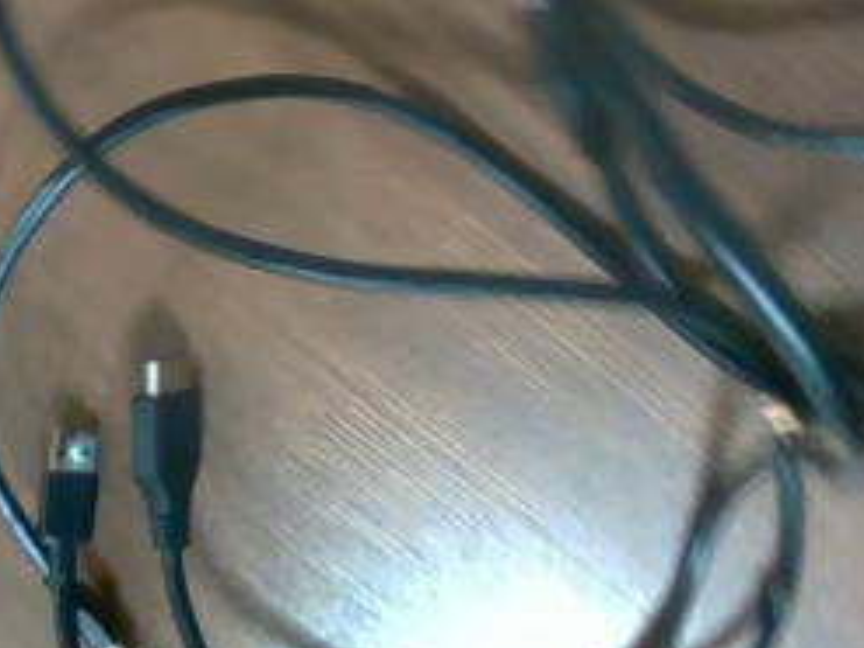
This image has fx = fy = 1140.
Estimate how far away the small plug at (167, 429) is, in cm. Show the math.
Real size ≈ 5.4 cm
Endpoints: (167, 359), (167, 551)
Apparent size = 551 - 359 = 192 px
Distance = focal length · real size / apparent size = 1140 · 5.4 / 192 = 32.1 cm
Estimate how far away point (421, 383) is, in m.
0.303
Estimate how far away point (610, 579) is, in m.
0.313
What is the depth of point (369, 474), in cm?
31.3
